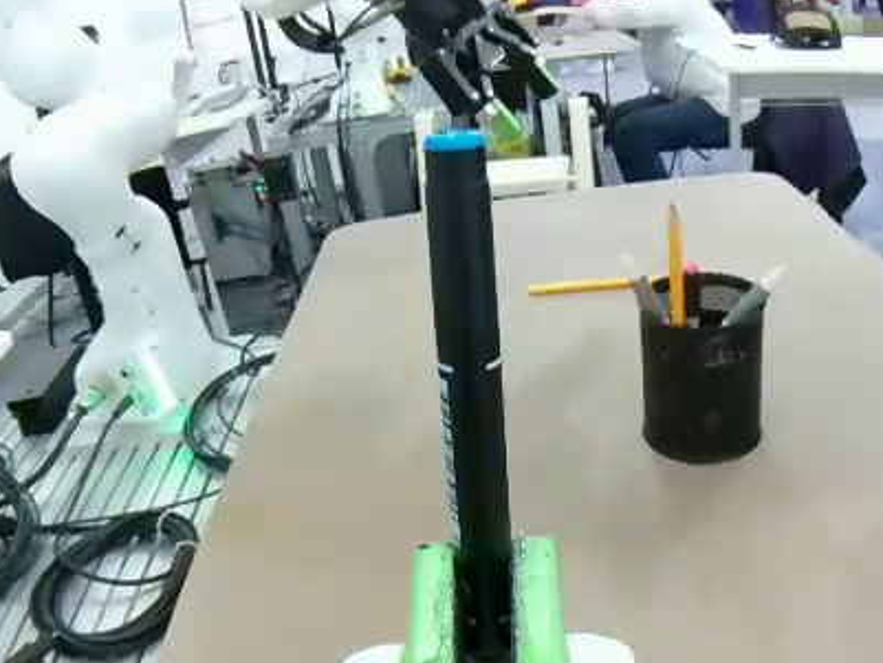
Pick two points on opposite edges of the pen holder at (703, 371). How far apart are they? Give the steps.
Real size ≈ 12.2 cm
Edge pixels: (699, 276), (706, 461)
Size in the image = √((706 − 699)² + (461 − 276)²) = 185 px
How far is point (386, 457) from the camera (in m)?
0.555
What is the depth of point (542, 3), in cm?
377.8
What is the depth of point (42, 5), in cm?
71.6
